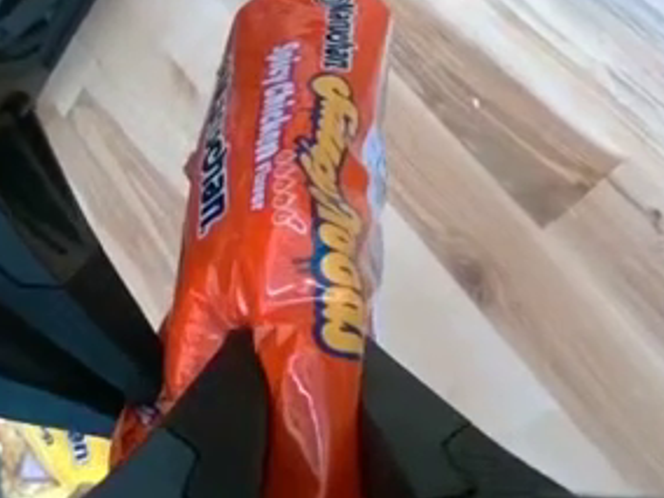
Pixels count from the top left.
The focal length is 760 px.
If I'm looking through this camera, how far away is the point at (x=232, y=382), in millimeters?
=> 85mm from the camera.
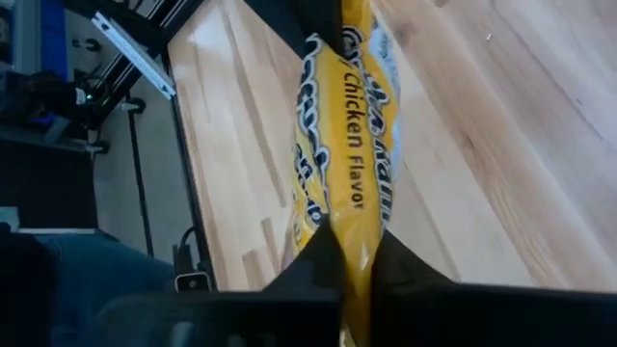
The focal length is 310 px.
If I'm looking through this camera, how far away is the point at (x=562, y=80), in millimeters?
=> 219mm from the camera.
